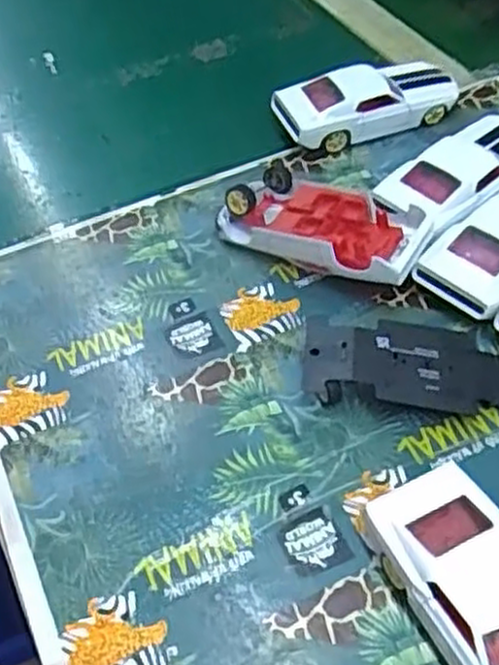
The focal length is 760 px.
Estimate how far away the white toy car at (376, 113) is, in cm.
53.9
